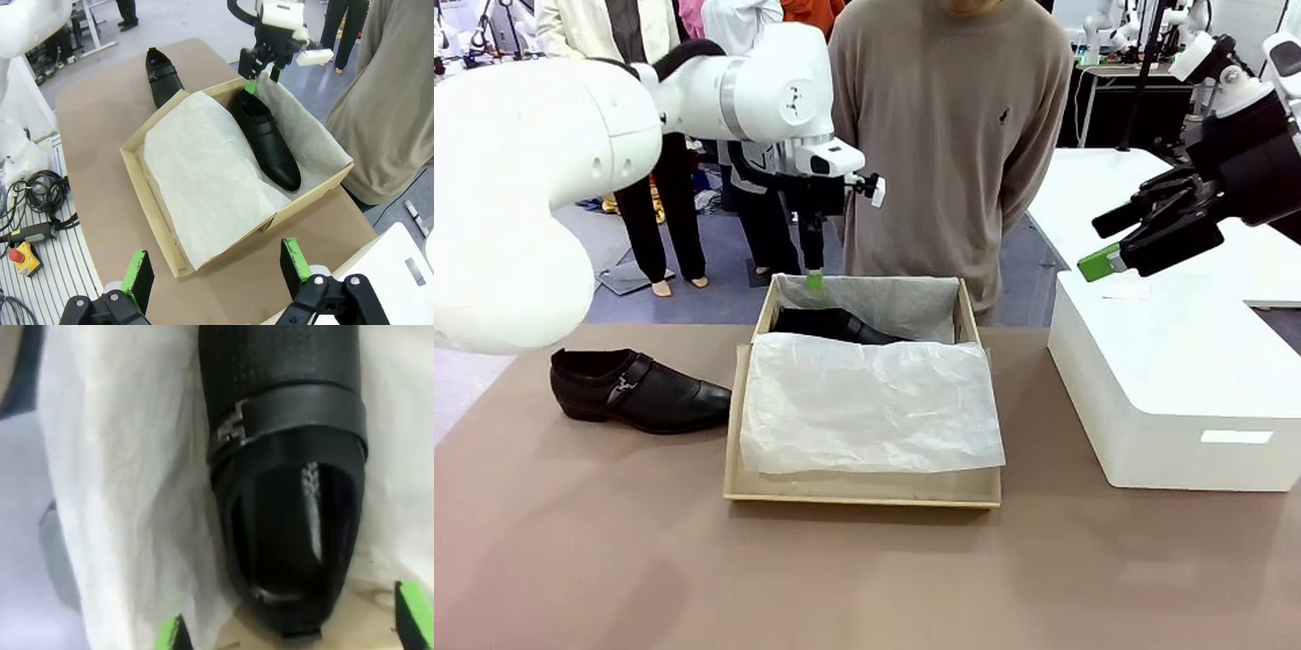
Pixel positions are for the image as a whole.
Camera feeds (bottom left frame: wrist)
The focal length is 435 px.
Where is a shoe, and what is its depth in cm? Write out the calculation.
Location: (281, 335)
Endpoints: (207, 415), (363, 404)
Apparent size = sqrt((363 - 207)^2 + (415 - 404)^2) = 156 px
Physical size: about 7.7 cm
Distance from the camera = focal length * physical size / apparent size = 435 * 7.7 / 156 = 21.5 cm
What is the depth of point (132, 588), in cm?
18.8
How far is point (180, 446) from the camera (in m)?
0.222
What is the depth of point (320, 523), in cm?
21.1
